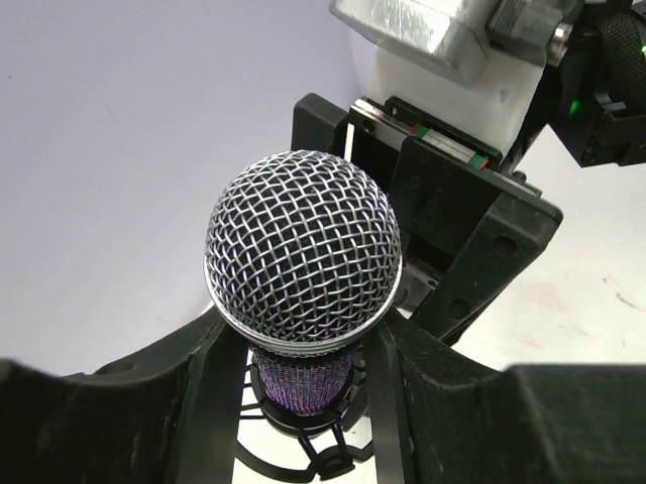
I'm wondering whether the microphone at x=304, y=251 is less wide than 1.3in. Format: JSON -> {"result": false}
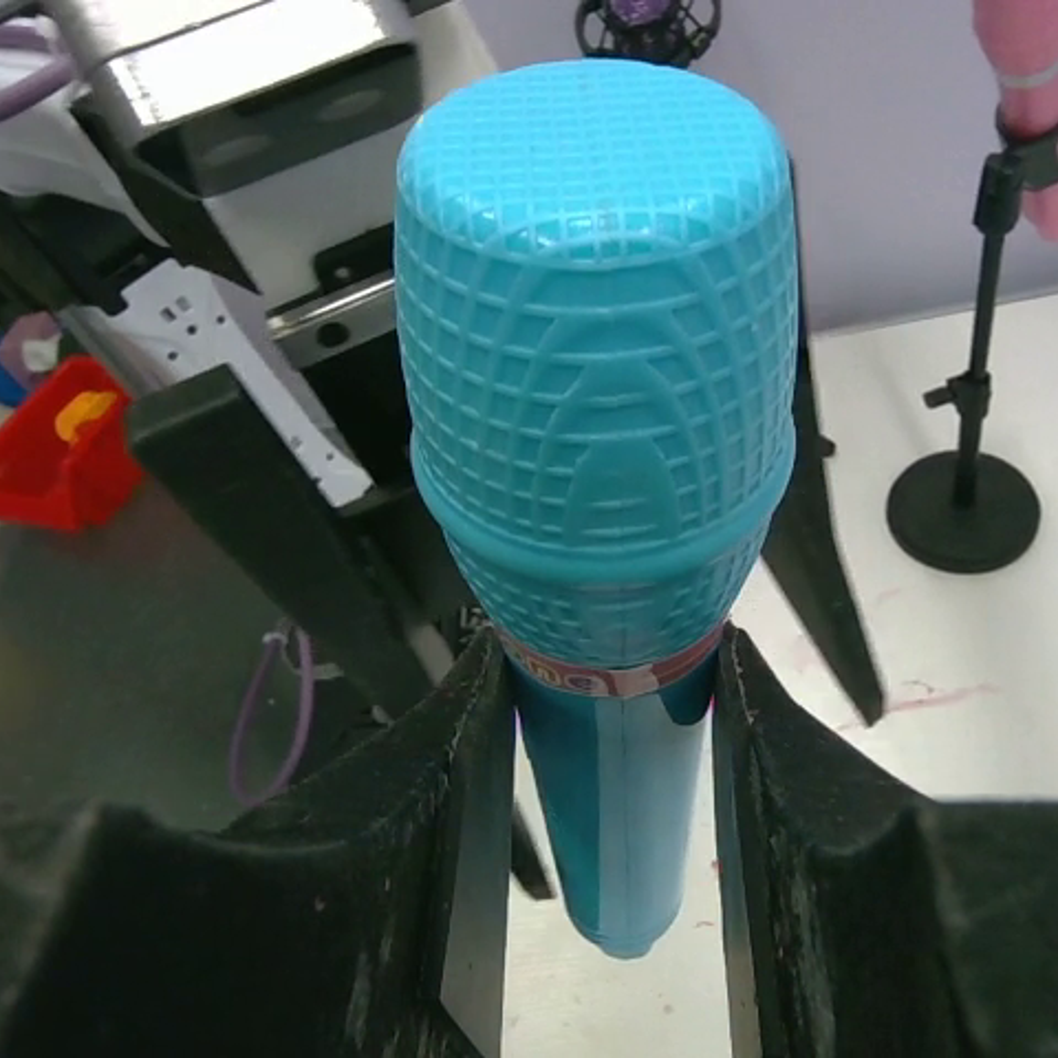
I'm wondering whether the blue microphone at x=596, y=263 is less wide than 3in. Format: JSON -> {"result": true}
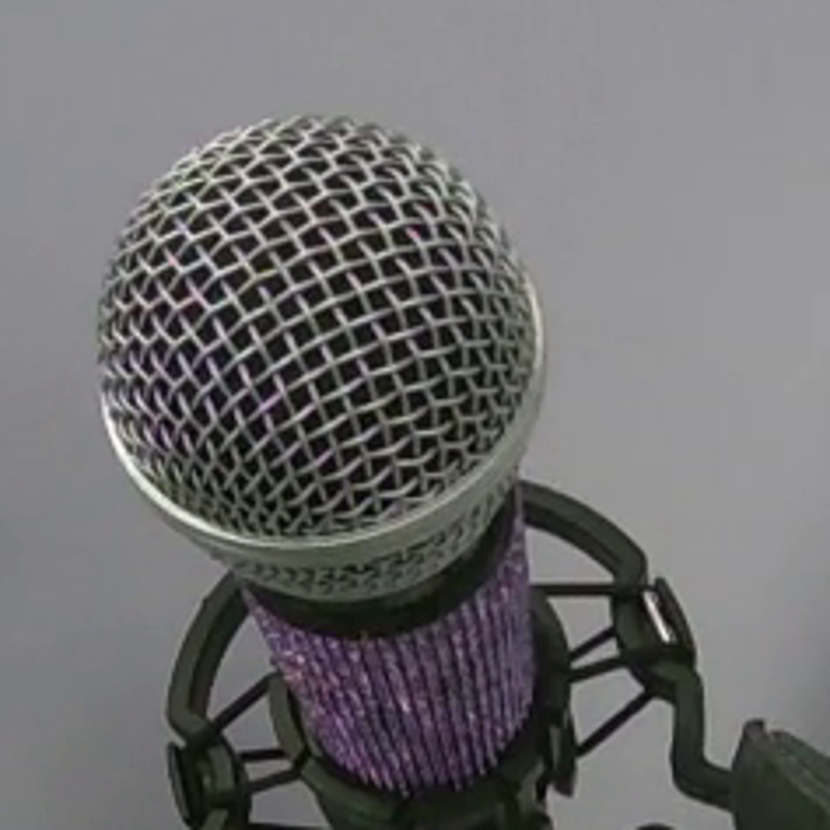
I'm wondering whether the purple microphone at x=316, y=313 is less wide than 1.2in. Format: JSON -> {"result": false}
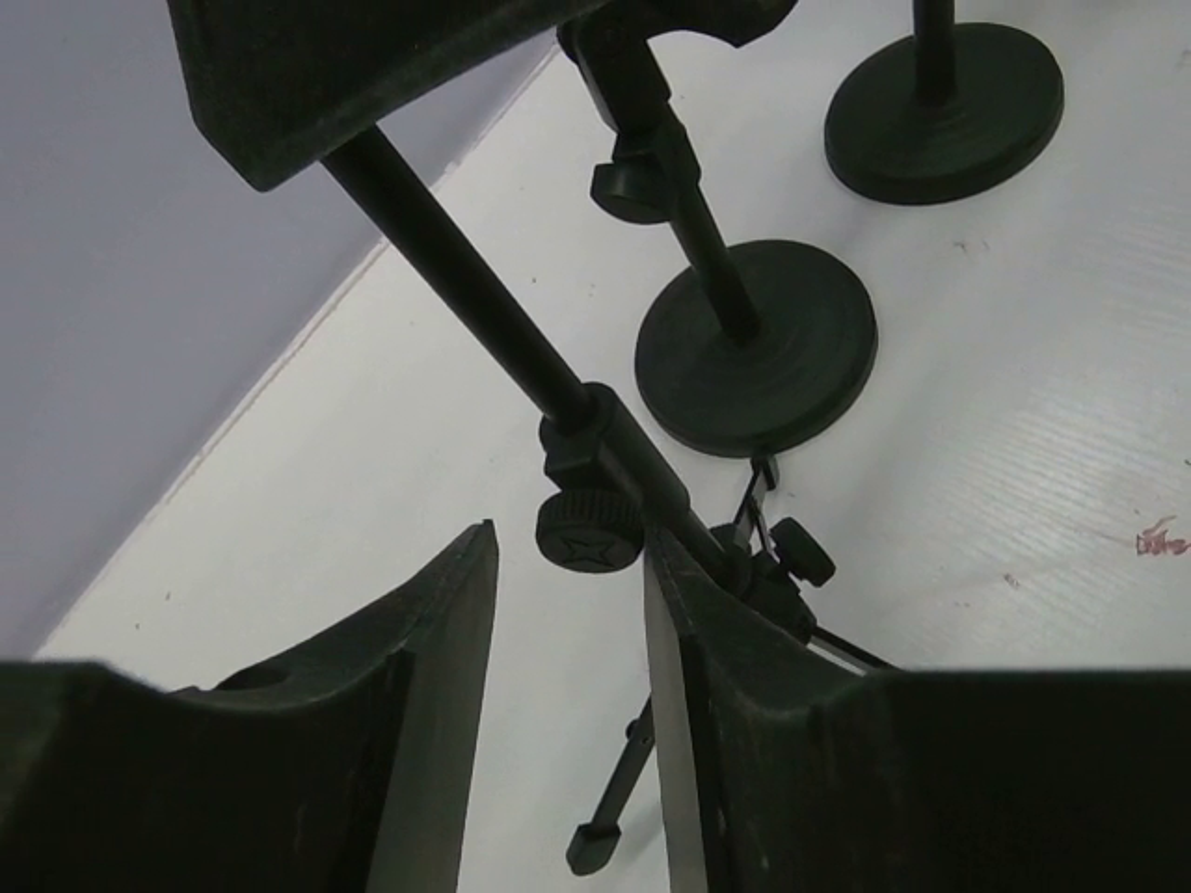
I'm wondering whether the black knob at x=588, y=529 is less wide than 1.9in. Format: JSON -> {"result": true}
